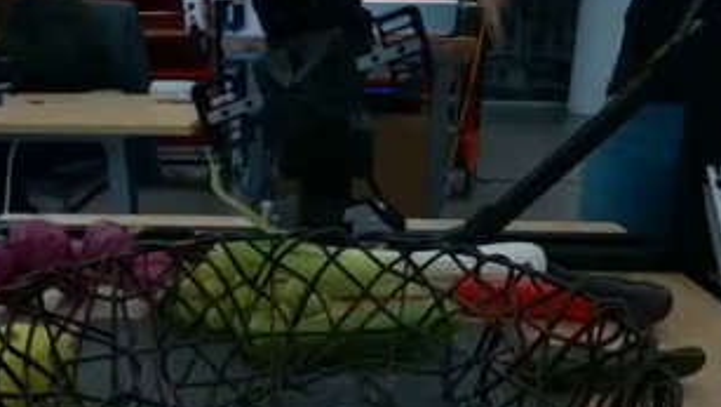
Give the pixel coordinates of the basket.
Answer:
(146, 387)

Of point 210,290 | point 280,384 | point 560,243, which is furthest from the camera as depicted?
point 560,243

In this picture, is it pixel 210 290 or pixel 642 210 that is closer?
pixel 210 290

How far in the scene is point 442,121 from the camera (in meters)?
2.780

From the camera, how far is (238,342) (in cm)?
55.6

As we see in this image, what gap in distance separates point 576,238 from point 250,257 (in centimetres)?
39.0

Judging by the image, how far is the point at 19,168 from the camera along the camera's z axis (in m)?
2.576

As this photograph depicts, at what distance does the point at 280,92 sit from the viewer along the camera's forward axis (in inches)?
22.35

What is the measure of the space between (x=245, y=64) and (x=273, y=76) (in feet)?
0.140

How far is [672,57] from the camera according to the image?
73.8 centimetres

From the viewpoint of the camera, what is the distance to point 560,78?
5826 mm

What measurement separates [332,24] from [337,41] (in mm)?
32

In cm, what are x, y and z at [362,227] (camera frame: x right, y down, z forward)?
(0.1, 2.6, 78.9)

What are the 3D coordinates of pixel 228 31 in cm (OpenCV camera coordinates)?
(-43.9, -56.0, 256.5)

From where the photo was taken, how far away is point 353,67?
571mm

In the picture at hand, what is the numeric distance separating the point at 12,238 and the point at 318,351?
268mm

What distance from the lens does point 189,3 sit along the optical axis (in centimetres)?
253.4
